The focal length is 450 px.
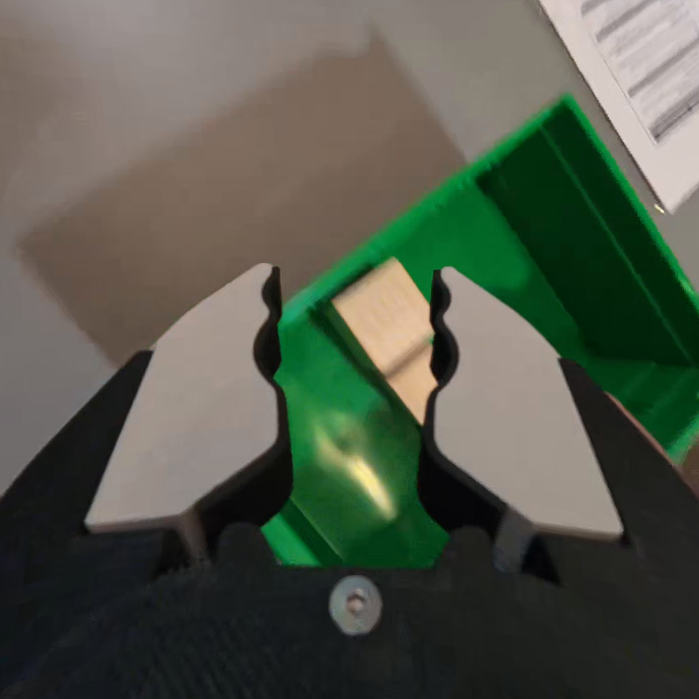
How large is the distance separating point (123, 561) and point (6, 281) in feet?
0.913

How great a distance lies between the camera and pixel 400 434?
1.108 ft

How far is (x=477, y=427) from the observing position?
0.261 ft

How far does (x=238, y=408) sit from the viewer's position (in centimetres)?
8.2

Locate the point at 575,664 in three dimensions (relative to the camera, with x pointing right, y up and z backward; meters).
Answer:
(0.023, -0.032, -0.050)

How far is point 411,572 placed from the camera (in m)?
0.058

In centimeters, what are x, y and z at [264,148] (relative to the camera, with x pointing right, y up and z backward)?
(-5.9, 14.3, -29.7)

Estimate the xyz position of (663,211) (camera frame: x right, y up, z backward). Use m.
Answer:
(0.288, 0.130, -0.390)

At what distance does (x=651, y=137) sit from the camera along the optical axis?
381 millimetres

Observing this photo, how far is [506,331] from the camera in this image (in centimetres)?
10.1

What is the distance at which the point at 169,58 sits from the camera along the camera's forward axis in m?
0.276

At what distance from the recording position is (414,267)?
329 millimetres

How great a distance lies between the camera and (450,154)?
333 millimetres
